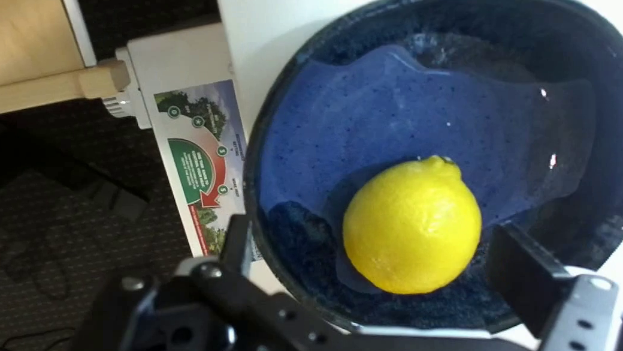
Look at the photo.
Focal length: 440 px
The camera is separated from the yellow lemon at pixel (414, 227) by 0.23 m.
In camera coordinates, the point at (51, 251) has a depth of 1.16 m.
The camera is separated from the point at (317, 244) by 0.26 m.
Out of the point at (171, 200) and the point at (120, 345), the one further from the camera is the point at (171, 200).
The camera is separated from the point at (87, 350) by 0.08 m.
